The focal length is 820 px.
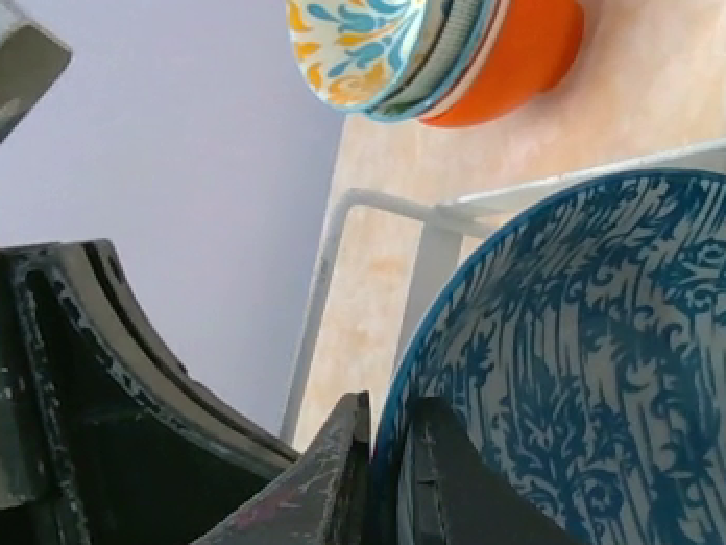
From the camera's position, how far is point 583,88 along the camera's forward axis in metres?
0.38

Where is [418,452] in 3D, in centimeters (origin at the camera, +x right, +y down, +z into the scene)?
(0.8, 2.6, 11.8)

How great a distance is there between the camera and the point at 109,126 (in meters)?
0.71

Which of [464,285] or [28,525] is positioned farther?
[28,525]

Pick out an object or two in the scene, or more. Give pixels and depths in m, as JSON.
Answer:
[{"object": "bowl", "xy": [691, 368], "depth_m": 0.176}]

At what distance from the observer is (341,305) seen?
627 millimetres

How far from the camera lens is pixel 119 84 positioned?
28.12 inches

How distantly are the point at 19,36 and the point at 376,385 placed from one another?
390 mm

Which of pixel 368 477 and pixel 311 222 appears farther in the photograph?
pixel 311 222

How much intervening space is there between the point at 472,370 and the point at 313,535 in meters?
0.08

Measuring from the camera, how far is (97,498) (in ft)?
0.59

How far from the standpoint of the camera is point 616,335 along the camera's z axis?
0.17 meters

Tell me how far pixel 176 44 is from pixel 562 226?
642 millimetres

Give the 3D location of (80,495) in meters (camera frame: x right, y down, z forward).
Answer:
(-0.059, 0.047, 0.172)

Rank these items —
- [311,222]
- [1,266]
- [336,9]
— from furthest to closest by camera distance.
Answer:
1. [311,222]
2. [336,9]
3. [1,266]

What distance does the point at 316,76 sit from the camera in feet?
1.31

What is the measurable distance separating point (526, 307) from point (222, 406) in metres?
0.09

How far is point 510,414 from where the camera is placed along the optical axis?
6.53 inches
